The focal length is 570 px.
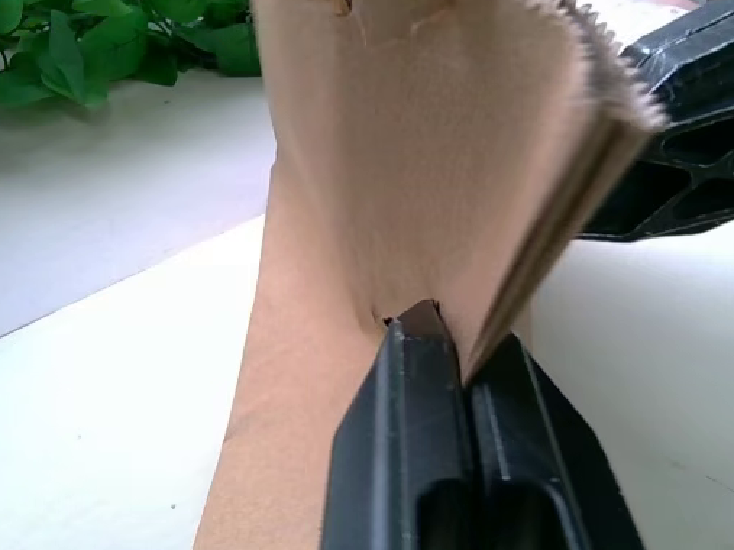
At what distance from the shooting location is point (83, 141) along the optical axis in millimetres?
306

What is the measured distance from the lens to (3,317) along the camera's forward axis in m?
0.205

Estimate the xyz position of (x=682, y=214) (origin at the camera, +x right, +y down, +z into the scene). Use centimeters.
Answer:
(4.8, -0.9, 8.5)

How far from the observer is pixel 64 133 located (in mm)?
310

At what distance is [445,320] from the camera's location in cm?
8.1

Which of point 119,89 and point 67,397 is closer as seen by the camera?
point 67,397

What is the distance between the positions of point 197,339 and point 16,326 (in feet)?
0.211

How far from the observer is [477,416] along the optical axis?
0.064 m

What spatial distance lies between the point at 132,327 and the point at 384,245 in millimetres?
132

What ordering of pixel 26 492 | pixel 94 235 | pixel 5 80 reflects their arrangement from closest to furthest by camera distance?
pixel 26 492 → pixel 94 235 → pixel 5 80

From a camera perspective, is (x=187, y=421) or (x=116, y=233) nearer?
(x=187, y=421)

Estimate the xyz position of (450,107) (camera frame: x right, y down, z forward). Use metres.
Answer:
(0.010, -0.020, 0.069)

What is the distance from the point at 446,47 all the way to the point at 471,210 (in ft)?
0.063

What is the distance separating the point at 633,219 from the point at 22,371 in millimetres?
186

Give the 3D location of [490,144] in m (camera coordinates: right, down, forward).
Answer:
(0.014, -0.015, 0.066)

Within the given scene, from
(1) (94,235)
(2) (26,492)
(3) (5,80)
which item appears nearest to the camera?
(2) (26,492)

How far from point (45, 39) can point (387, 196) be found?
0.295 metres

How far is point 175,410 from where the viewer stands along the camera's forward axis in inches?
6.78

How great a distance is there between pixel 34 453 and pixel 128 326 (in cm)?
5.2

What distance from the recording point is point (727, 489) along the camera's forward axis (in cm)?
15.8

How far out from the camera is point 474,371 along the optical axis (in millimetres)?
69

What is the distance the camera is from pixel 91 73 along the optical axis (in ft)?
1.058

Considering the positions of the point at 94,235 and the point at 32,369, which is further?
the point at 94,235
